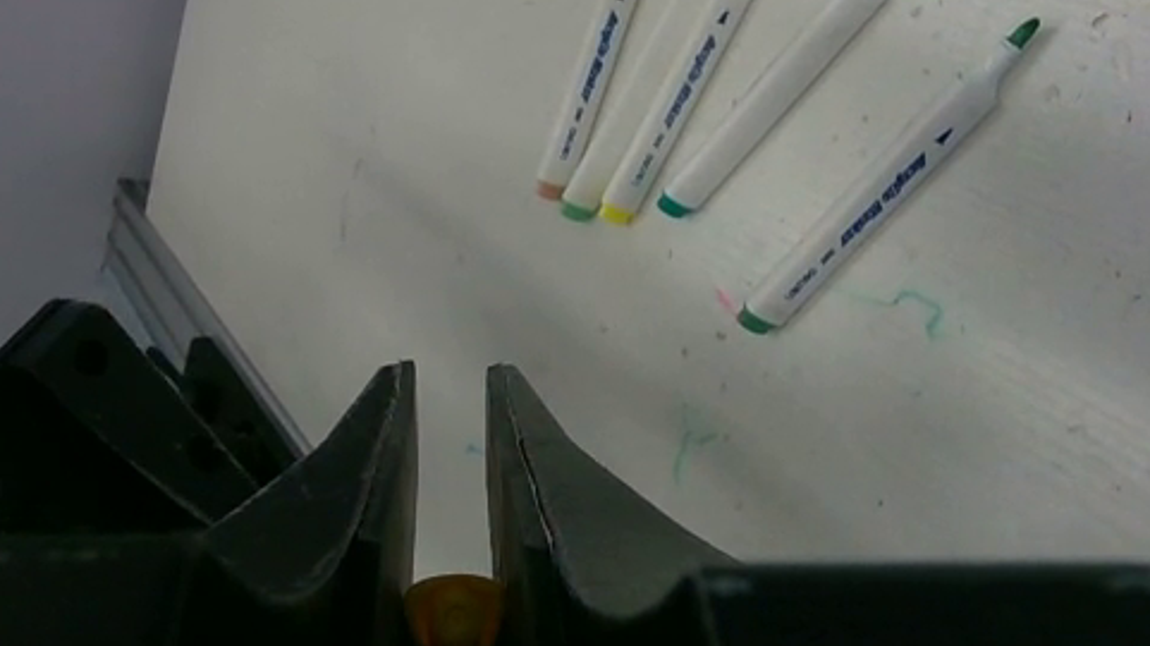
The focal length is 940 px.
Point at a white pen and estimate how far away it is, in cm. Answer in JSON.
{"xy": [971, 99], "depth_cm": 23.4}
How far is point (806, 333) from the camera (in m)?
0.28
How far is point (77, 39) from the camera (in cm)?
66.3
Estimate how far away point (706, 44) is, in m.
0.30
